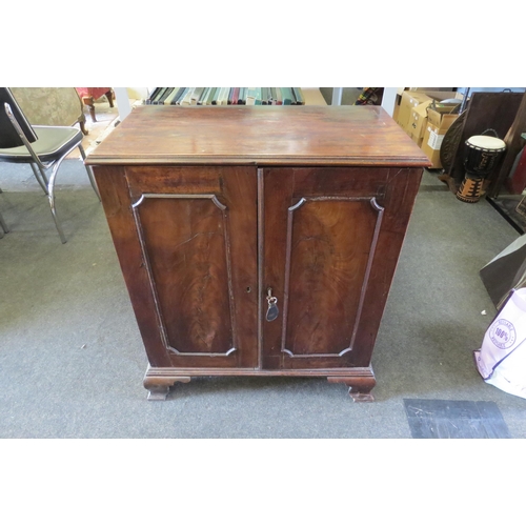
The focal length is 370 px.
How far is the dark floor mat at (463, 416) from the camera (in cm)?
122.0
